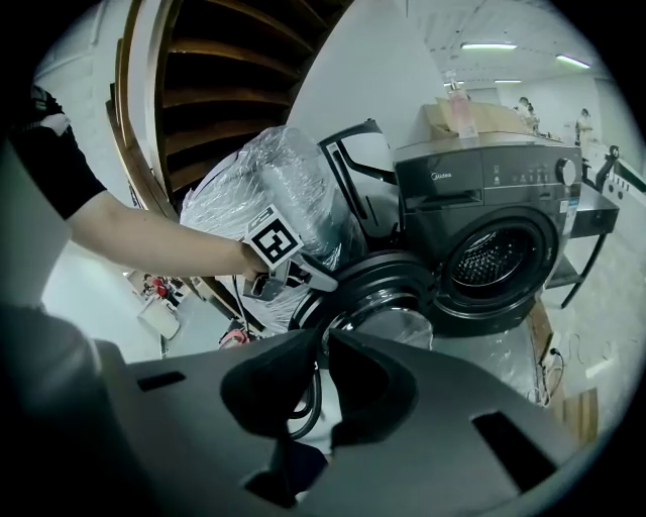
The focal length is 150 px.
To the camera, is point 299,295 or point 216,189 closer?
point 216,189

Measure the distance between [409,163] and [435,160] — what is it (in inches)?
2.37

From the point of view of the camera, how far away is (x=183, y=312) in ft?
8.636

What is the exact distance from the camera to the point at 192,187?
914 millimetres

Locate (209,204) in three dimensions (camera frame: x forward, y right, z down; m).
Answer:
(0.380, -0.332, -0.158)

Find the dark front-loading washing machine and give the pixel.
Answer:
(483, 226)

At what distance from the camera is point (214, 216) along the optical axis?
1.310 feet

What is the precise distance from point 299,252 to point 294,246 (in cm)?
5.4

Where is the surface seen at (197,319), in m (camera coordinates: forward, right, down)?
(2.171, -2.222, 1.116)

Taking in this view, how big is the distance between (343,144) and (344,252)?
78.1 cm

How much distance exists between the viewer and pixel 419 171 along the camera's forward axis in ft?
0.948

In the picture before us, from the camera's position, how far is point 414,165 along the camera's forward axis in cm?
28.7

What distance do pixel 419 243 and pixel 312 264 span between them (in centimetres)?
31.7

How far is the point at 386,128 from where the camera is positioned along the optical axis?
41.19 inches

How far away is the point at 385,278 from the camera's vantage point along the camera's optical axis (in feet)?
0.975

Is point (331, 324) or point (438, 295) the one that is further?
point (438, 295)

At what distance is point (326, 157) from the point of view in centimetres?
93.8

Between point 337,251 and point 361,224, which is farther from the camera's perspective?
point 361,224
